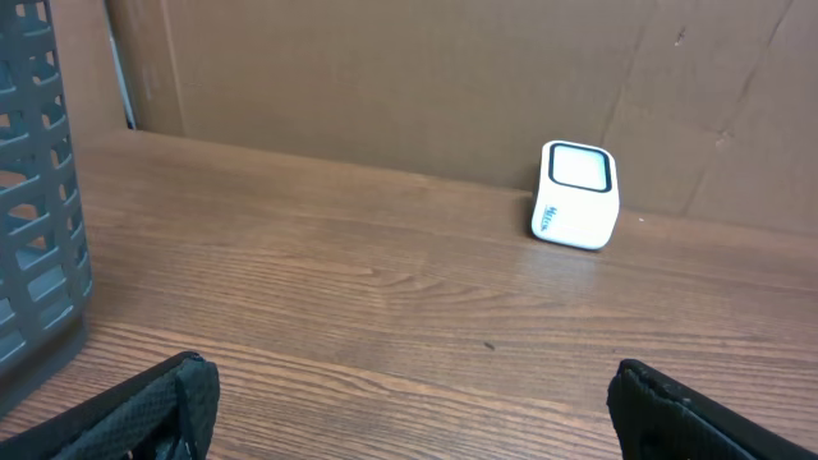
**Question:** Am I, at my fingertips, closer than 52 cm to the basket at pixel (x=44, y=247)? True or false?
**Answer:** True

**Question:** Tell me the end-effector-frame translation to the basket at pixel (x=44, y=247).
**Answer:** Left 21.1 cm, down 4.0 cm, forward 13.7 cm

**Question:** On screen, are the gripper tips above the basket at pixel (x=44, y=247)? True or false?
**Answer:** False

